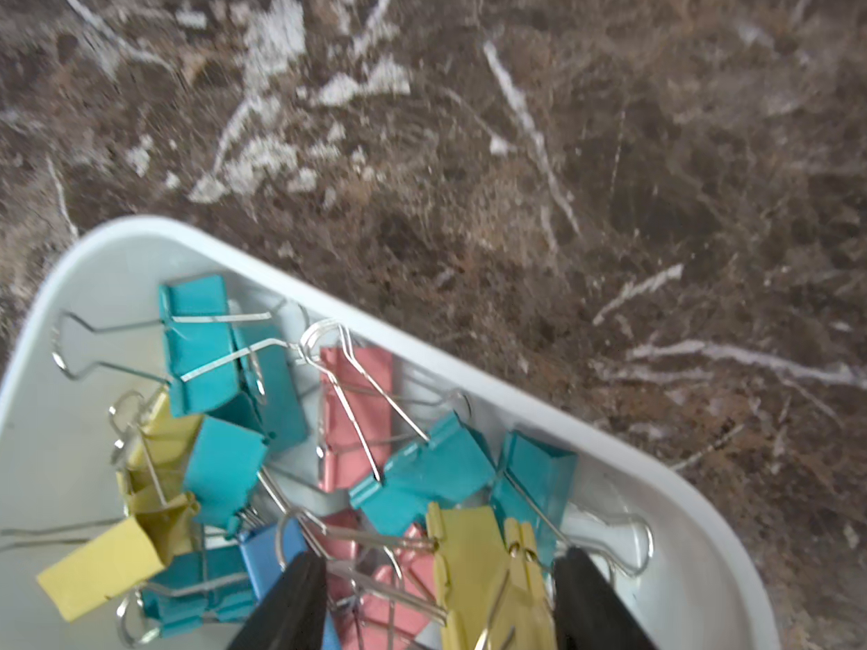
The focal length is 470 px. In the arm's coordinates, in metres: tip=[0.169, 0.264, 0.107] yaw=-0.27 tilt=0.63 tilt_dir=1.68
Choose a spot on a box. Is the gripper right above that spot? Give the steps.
Box: at (15, 473)
Spot straight below the gripper: (490, 486)
Offset right in the picture: about -0.169 m
Offset up in the picture: about 0.002 m
Picture right, in the arm's axes = (cos(yaw), sin(yaw)) = (cos(-0.27), sin(-0.27)) = (0.964, -0.267)
Picture up, in the arm's axes = (-sin(yaw), cos(yaw)) = (0.267, 0.964)
Move = offset right * picture right + offset up * picture up = -0.169 * (0.964, -0.267) + 0.002 * (0.267, 0.964) = (-0.162, 0.047) m
Target = tip + move = (0.169, 0.264) + (-0.162, 0.047) = (0.007, 0.311) m
Distance to move = sqrt((-0.162)^2 + 0.047^2) = 0.169 m
Lined up (within 0.02 m)? 0.169 >= 0.02, so no
